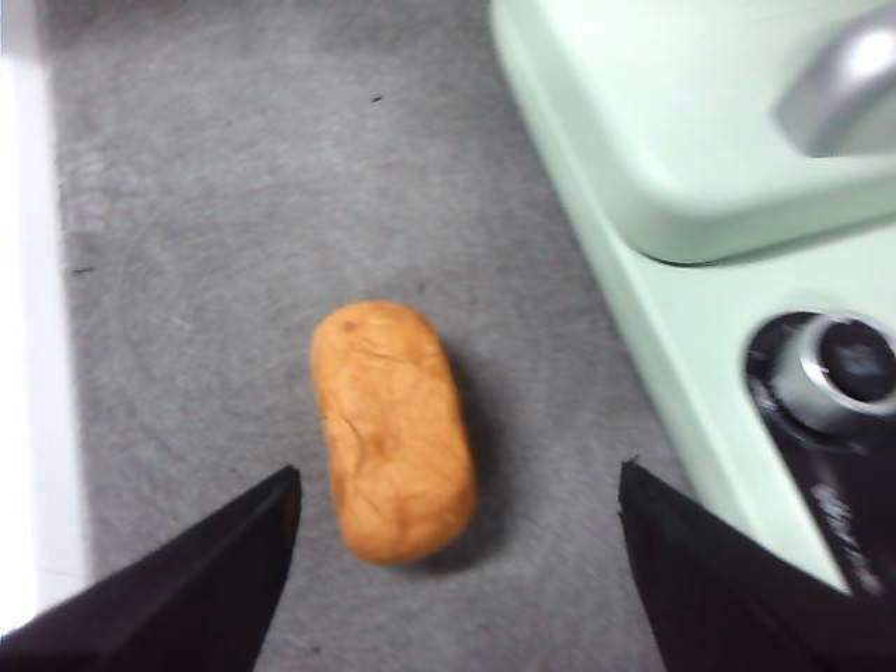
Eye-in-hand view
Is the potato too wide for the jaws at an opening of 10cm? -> No
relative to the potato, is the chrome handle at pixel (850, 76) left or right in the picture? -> Right
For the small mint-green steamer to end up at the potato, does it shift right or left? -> Left
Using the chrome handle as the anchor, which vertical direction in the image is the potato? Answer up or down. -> Down
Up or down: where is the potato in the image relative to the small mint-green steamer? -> Down
